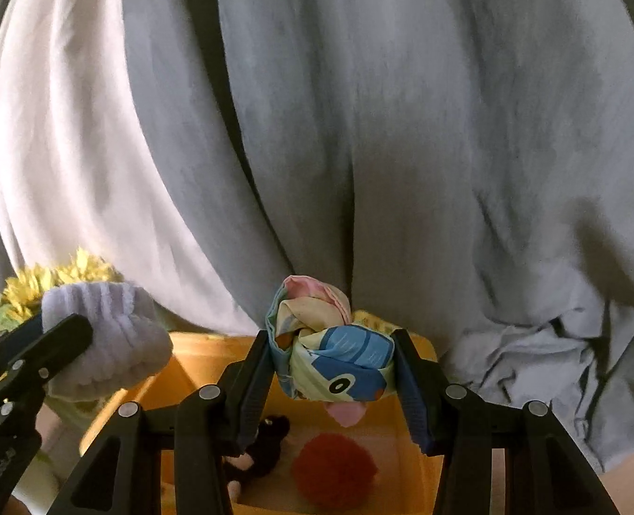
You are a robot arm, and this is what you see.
the knotted cartoon-print cloth near (335, 355) → the towel near (107, 341) length = 4 inches
closest to lens, the red pompom near (335, 470) or the orange bin near (201, 350) = The red pompom
the knotted cartoon-print cloth near (335, 355) distance from lens = 4 inches
the towel near (107, 341) range from camera = 4 inches
far object point (491, 365) vs point (517, 243) = Point (491, 365)
camera depth of point (458, 244) = 9 inches
point (329, 441) range from camera = 9 inches
